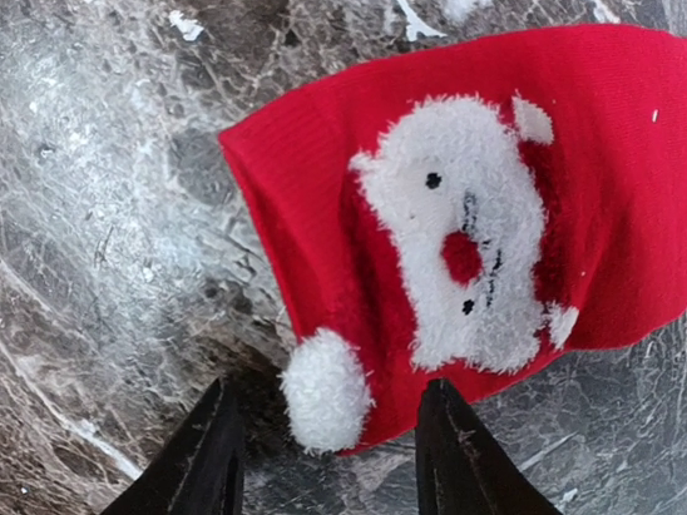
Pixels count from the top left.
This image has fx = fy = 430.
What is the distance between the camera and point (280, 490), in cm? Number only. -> 10.0
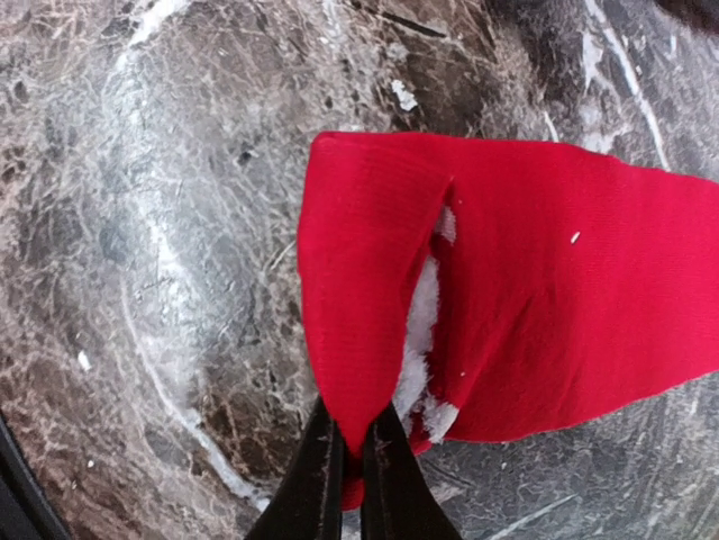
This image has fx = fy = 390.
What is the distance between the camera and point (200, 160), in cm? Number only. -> 8.1
